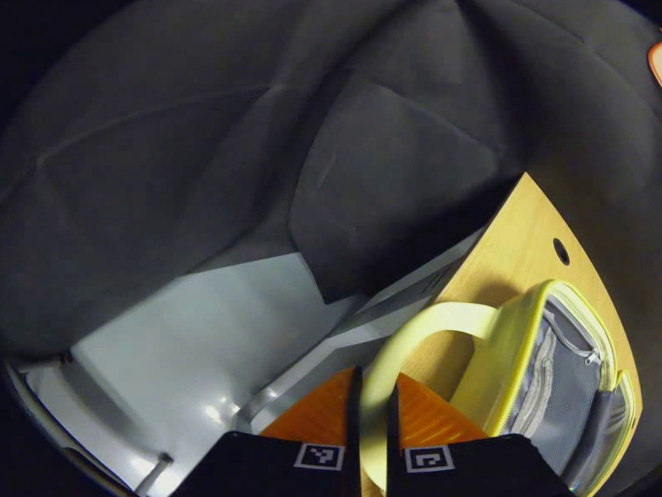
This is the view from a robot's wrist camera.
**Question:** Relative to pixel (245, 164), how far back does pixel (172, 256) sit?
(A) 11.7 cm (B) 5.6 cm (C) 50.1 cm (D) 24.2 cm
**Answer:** A

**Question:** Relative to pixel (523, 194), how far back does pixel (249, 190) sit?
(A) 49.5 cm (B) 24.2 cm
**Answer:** B

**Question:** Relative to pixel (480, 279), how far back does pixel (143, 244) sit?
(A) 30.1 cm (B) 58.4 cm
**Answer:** A

